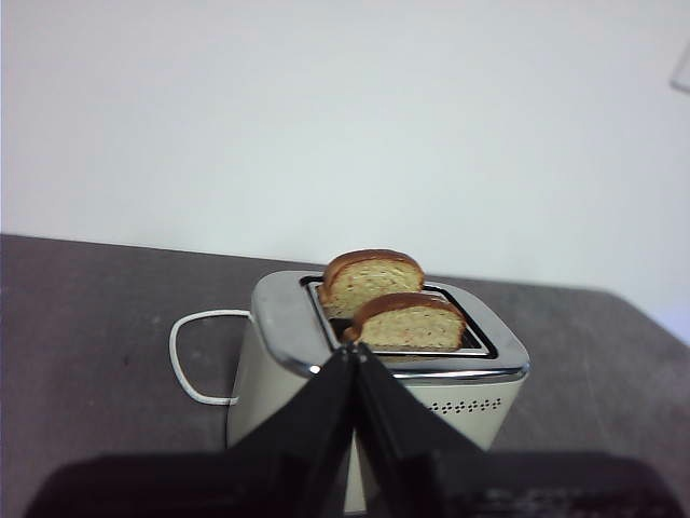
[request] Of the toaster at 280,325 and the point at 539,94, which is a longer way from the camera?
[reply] It's the point at 539,94.
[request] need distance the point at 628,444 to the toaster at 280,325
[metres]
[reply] About 0.541 m, straight-line.
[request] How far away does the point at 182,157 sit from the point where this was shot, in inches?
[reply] About 29.5 in.
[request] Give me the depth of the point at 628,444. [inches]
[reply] Depth: 26.1 in.
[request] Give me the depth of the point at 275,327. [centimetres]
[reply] About 39.1 cm.
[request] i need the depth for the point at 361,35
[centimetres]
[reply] Its depth is about 73.6 cm.
